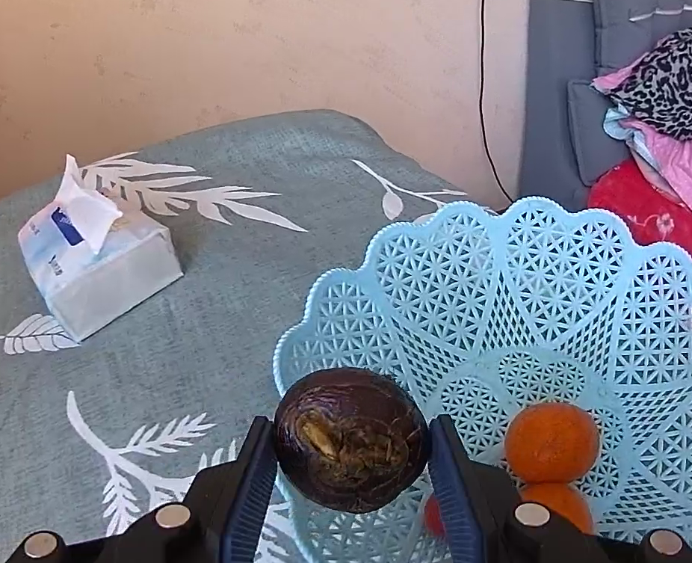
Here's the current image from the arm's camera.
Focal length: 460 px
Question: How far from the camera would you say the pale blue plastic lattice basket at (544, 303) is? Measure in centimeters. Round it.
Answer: 23 cm, roughly.

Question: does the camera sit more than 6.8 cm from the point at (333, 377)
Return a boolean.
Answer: true

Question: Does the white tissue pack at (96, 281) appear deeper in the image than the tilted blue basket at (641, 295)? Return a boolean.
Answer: true

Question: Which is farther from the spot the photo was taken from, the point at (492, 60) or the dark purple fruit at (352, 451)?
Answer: The point at (492, 60) sits farther back.

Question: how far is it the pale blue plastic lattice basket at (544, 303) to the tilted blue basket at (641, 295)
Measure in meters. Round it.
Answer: ~0.05 m

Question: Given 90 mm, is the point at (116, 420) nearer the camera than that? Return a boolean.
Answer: false

